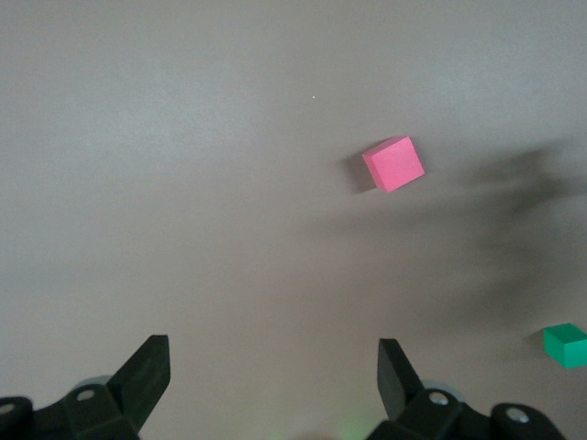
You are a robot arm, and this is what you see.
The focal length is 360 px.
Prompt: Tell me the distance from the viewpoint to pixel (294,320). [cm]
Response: 61.9 centimeters

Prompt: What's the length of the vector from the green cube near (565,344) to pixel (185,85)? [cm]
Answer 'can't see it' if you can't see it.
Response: 74.0 centimeters

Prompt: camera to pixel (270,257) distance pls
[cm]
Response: 59.1 centimeters

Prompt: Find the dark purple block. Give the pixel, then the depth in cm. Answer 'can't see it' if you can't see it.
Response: can't see it

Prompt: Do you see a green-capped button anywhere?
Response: no

